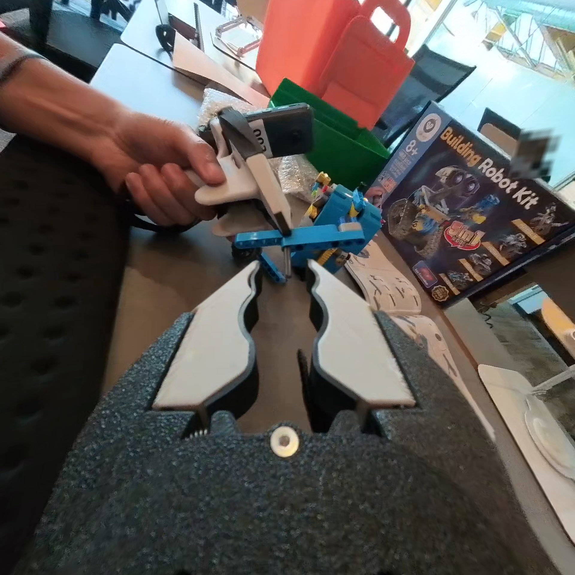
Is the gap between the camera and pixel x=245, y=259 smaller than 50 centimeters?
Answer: Yes
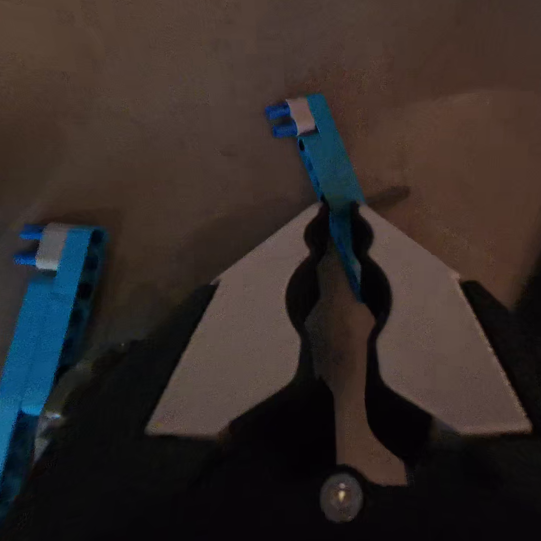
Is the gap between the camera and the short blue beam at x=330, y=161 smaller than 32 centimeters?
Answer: Yes
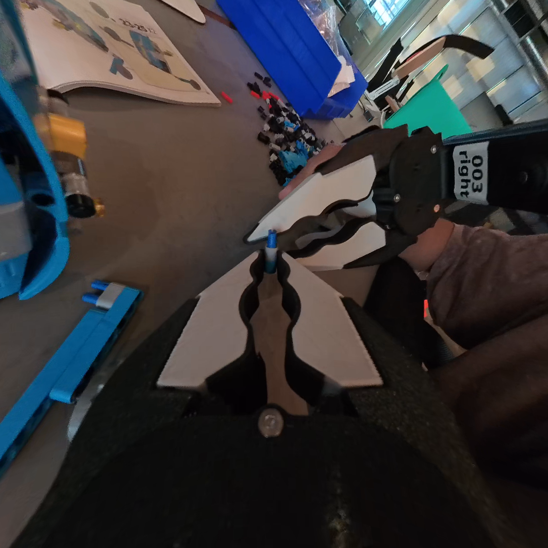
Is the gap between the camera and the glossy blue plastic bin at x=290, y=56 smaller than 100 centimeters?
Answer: Yes
